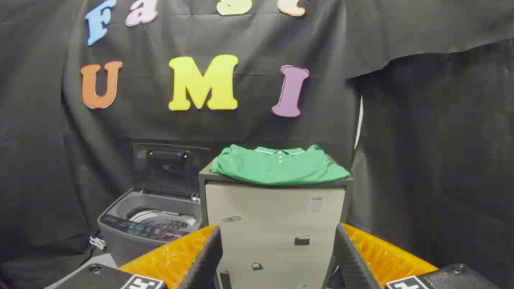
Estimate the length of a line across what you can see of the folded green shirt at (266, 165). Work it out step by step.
Real size ≈ 33.3 cm
Opposite edges: (209, 165), (339, 165)
Apparent size = 339 - 209 = 130 px
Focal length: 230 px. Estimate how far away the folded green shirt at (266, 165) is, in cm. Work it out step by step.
Distance = focal length * real size / apparent size = 230 * 33.3 / 130 = 58.9 cm
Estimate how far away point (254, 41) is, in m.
1.048
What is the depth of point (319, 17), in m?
1.045
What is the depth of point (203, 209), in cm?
54.8
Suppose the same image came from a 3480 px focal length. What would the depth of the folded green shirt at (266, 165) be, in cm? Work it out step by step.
Distance = focal length * real size / apparent size = 3480 * 33.3 / 130 = 891.4 cm
